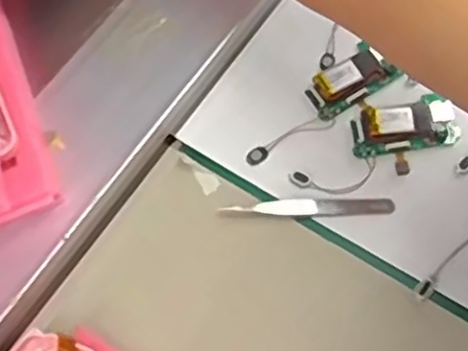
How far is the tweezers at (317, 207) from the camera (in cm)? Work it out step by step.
Opposite edges: (220, 208), (395, 208)
Physical size across the line of sight: about 11.7 cm
Apparent size = 395 - 220 = 175 px
Focal length: about 690 px
Depth = focal length * physical size / apparent size = 690 * 11.7 / 175 = 46.1 cm
